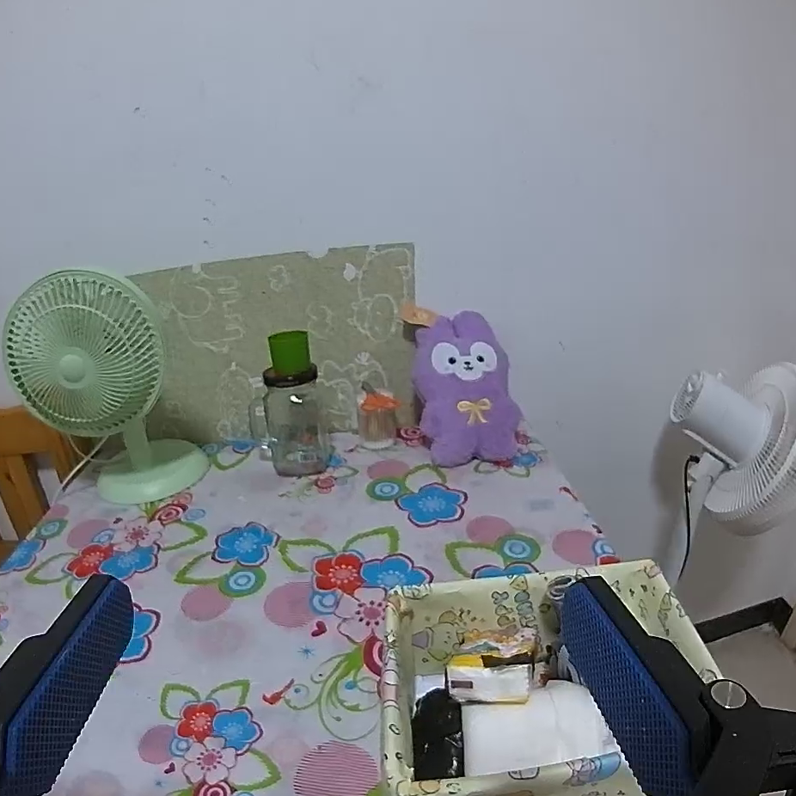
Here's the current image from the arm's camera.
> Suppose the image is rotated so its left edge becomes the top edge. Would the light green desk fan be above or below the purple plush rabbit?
Above
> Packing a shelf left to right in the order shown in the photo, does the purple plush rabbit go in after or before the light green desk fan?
After
